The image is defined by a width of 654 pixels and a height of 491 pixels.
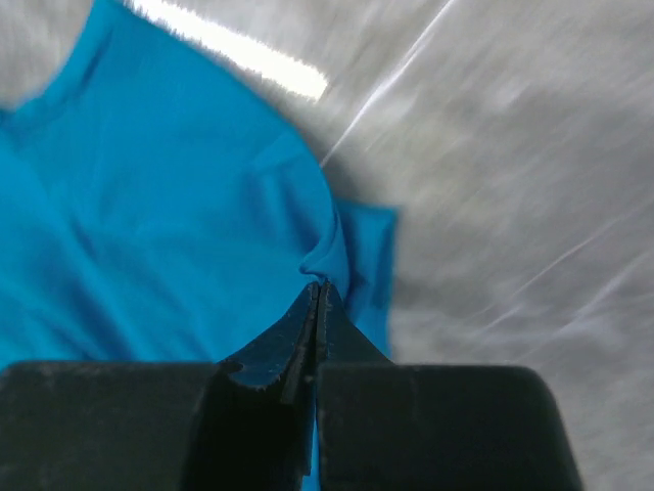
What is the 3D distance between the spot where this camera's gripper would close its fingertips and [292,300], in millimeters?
31

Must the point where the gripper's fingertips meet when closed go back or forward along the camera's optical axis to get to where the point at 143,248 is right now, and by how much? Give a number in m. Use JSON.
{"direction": "forward", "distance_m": 0.028}

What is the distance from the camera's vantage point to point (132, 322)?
194 mm

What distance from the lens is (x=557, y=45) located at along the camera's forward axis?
134 mm

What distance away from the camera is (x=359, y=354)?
0.273 ft

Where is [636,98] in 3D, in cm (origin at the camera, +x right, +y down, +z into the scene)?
(10.2, -4.9, 13.5)

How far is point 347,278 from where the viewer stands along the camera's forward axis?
165 mm

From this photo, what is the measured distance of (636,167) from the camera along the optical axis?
14.1cm

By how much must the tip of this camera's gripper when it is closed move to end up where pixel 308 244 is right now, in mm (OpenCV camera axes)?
(-6, -18, 18)

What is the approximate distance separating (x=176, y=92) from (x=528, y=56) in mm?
130

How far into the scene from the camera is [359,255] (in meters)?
0.16

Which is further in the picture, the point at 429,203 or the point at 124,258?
the point at 124,258

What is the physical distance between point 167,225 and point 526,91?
15.0 cm

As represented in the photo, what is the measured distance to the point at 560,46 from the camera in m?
0.13

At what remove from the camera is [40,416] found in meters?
0.03

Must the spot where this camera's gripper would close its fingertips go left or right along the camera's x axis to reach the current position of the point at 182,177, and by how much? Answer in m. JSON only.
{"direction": "left", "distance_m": 0.058}

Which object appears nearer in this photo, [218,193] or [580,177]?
[580,177]

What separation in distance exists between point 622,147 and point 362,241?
98mm

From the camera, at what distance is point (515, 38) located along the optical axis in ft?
0.44

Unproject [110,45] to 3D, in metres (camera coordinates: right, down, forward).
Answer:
(-0.088, -0.077, 0.156)

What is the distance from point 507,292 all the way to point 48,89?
0.678 feet

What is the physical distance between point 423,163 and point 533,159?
3.9 cm

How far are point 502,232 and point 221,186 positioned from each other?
11.3 centimetres

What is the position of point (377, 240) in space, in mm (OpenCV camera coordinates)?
(17, -1, 160)
